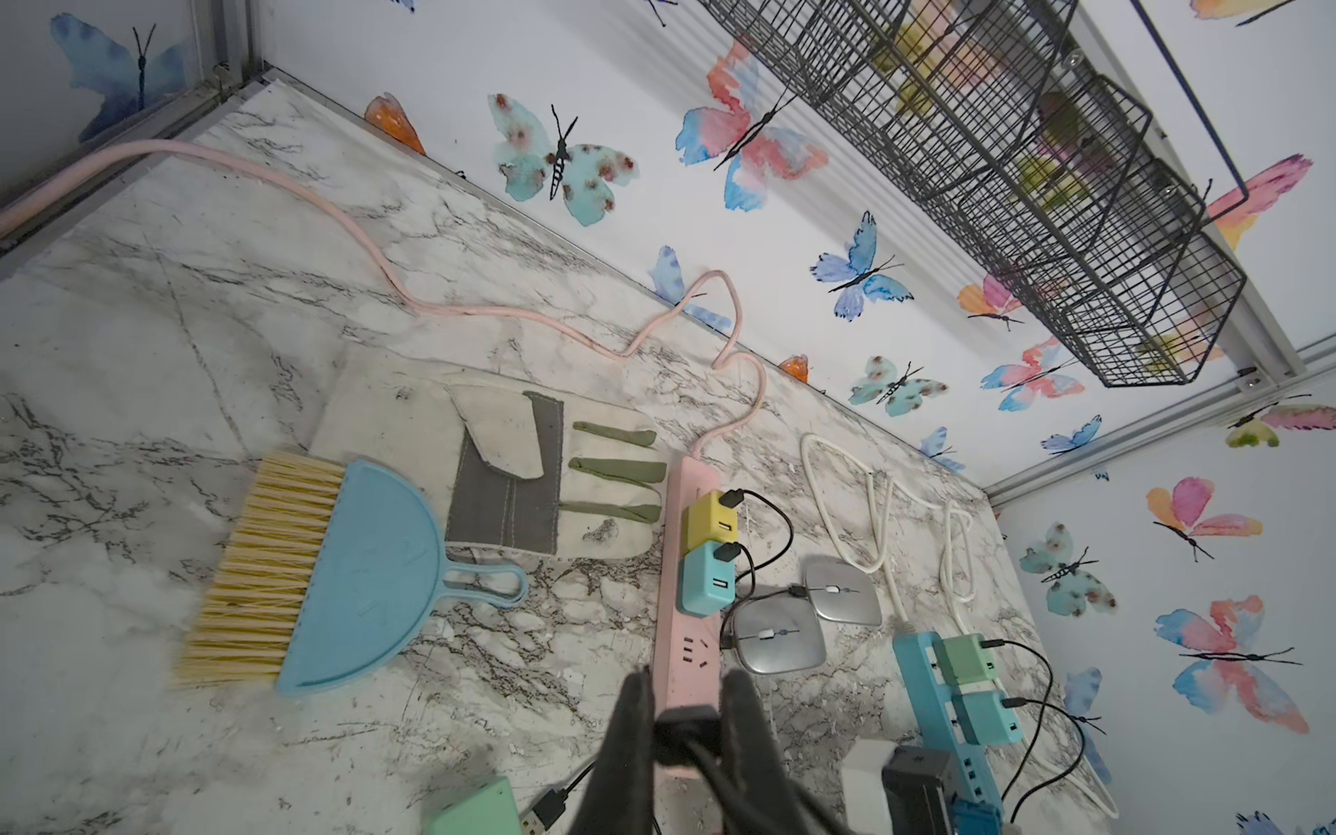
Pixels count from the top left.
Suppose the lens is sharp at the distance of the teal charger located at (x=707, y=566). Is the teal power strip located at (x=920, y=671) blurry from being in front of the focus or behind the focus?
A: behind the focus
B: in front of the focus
A
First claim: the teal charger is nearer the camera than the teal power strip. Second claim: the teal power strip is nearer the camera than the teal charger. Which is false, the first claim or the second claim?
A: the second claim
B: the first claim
A
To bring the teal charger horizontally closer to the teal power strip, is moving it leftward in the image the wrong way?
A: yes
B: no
A
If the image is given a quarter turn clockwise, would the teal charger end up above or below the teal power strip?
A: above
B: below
A
